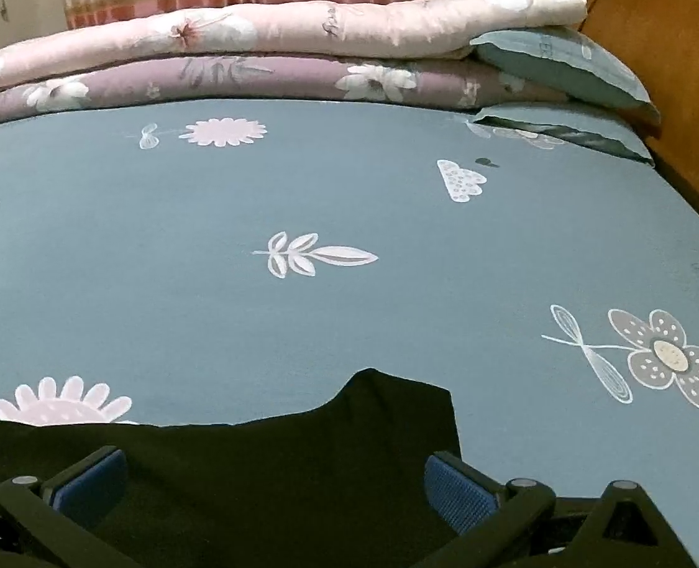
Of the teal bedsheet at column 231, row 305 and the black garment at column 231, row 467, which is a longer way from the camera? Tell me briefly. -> The more distant is the teal bedsheet.
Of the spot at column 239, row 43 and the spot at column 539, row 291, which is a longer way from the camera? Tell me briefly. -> The more distant is the spot at column 239, row 43.
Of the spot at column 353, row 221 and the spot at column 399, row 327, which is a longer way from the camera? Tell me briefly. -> The more distant is the spot at column 353, row 221.
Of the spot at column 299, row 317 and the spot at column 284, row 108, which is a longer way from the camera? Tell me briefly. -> The more distant is the spot at column 284, row 108.
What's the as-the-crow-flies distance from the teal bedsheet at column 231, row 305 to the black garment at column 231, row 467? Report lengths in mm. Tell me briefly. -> Just about 173 millimeters.
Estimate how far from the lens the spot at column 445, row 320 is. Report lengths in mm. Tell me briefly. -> It's 412 millimeters away.
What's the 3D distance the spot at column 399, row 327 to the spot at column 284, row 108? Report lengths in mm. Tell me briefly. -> Best guess: 631 millimeters.
